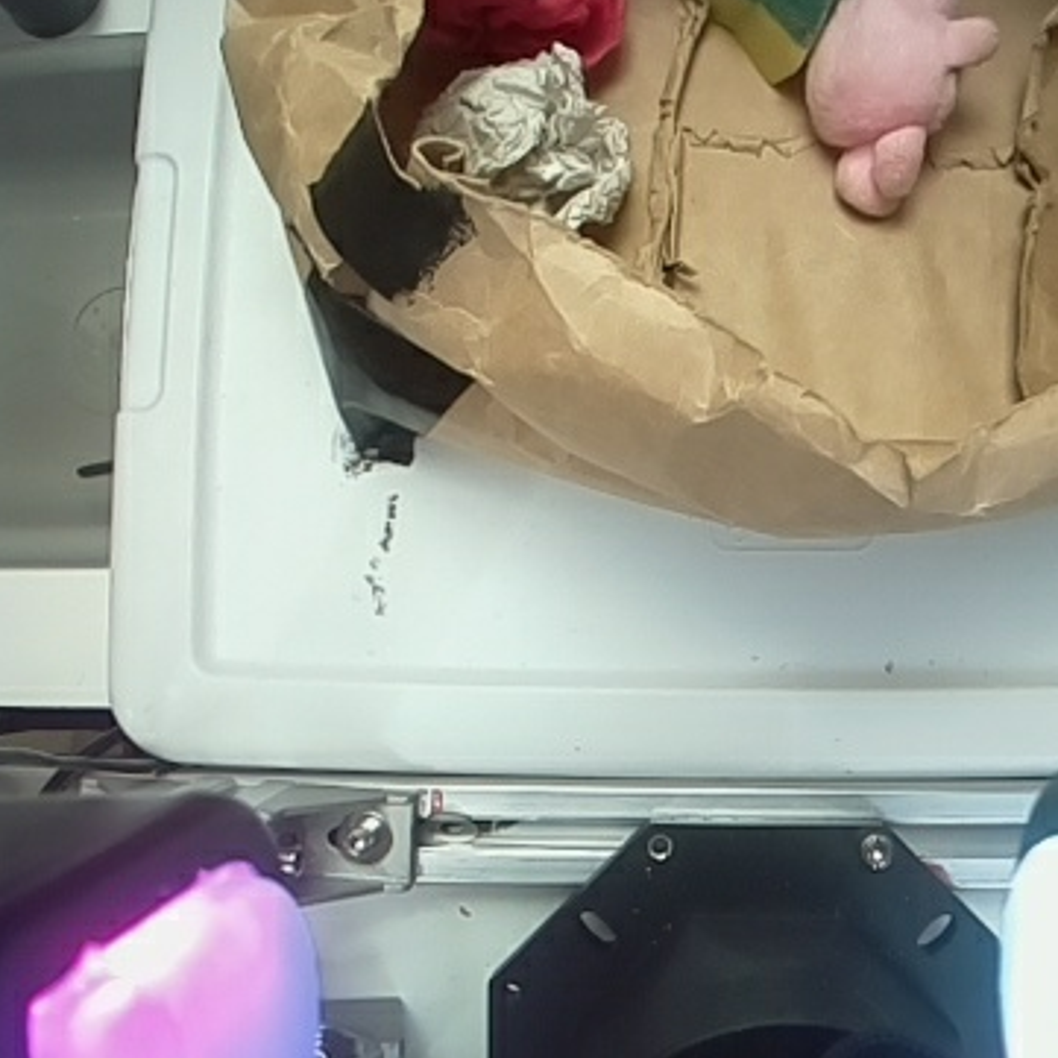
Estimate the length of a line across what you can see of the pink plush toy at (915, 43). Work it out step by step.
Actual span: about 4.3 cm
Opposite edges: (831, 22), (982, 60)
Span in the image = sqrt((982 - 831)^2 + (60 - 22)^2) = 156 px
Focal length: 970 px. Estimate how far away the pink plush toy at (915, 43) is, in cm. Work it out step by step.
Distance = focal length * actual span / span in the image = 970 * 4.3 / 156 = 26.7 cm
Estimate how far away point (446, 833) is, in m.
0.289
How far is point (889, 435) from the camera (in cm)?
28.3
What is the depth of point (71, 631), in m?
0.320
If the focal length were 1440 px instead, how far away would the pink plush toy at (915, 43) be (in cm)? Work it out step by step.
Distance = focal length * actual span / span in the image = 1440 * 4.3 / 156 = 39.7 cm
